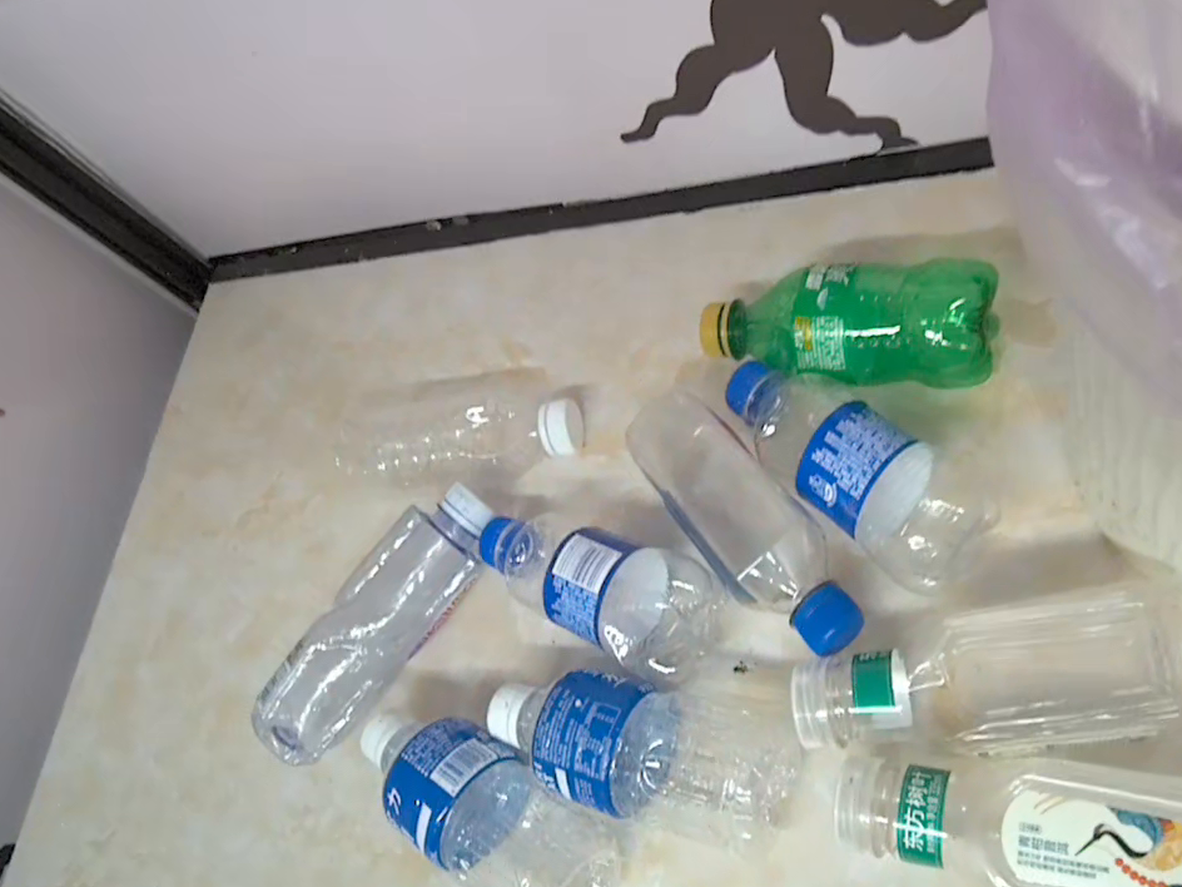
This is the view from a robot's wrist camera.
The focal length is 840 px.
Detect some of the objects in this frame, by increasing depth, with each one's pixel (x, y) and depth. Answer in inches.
1. clear plastic bottle: [1093, 664], 15.3 in
2. clear plastic bottle: [912, 505], 15.4 in
3. clear plastic bottle: [771, 555], 16.3 in
4. green plastic bottle: [933, 323], 16.5 in
5. soda water bottle: [655, 612], 16.7 in
6. clear plastic bottle: [723, 767], 17.3 in
7. clear plastic bottle: [407, 586], 19.6 in
8. clear plastic bottle: [496, 426], 22.4 in

